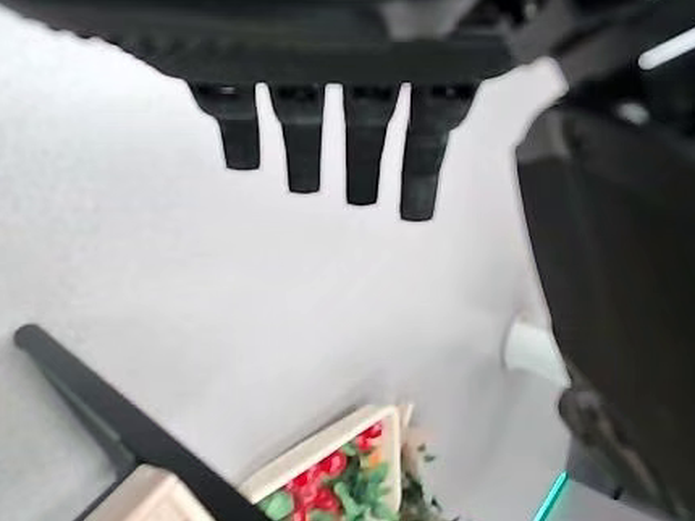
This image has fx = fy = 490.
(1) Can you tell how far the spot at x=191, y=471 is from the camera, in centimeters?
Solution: 37.4 centimeters
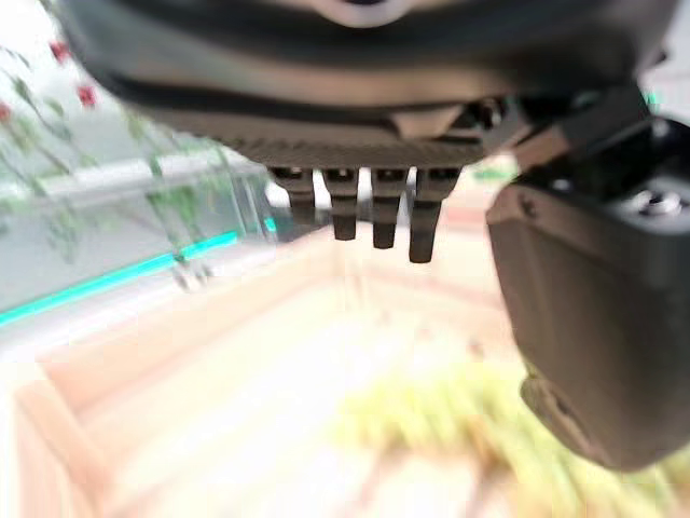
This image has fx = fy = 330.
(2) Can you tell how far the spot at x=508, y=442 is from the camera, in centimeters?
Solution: 23.7 centimeters
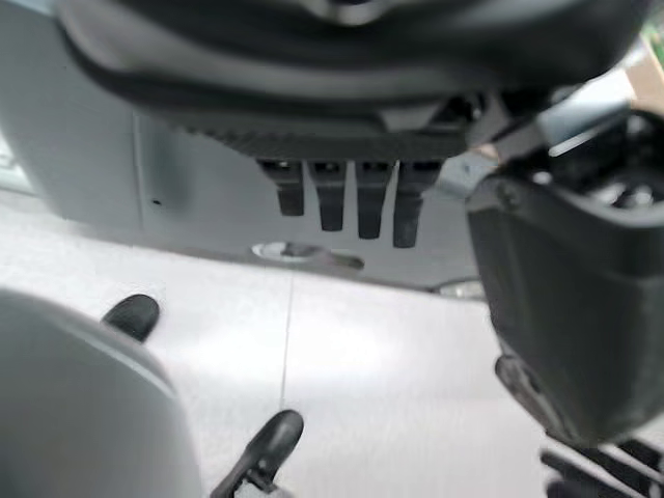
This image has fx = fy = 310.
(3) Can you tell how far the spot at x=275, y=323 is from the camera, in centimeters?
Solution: 60.8 centimeters
